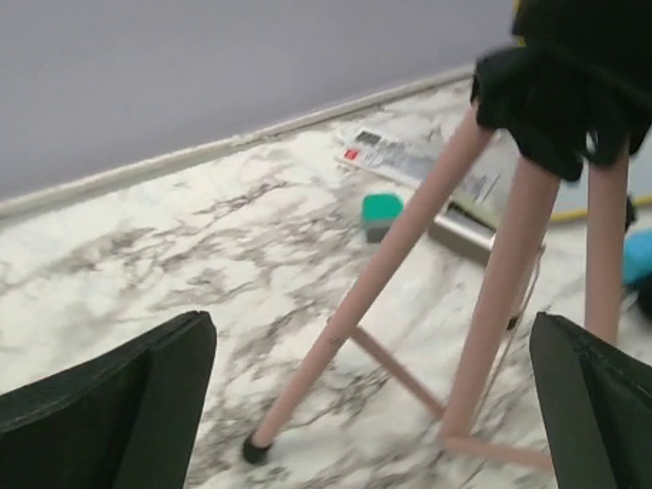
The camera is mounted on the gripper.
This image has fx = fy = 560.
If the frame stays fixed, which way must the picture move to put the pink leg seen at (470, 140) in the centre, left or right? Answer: left
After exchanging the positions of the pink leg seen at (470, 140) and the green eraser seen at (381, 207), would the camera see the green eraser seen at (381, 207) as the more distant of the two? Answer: no
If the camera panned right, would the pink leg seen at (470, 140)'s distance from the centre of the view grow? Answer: no
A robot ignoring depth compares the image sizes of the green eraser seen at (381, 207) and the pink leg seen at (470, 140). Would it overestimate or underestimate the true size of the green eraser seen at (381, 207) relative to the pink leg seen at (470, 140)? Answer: underestimate
